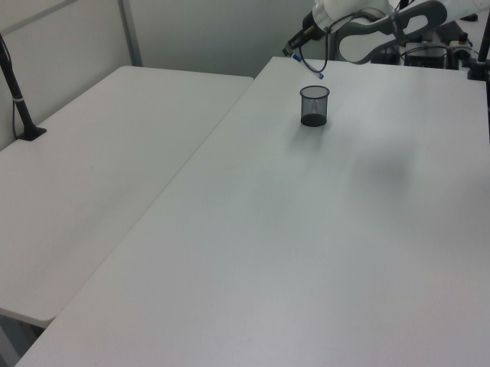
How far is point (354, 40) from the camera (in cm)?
107.2
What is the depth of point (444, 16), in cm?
96.1
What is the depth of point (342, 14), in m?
1.142
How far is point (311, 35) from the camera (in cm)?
124.3
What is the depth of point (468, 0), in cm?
93.4
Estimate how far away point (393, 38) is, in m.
1.031
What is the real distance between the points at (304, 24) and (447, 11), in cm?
39.1
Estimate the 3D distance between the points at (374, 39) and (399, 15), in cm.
7.3
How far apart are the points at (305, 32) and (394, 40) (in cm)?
28.8
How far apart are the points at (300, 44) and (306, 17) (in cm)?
8.5
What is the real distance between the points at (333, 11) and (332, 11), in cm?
0.3
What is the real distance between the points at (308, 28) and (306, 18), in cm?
2.8
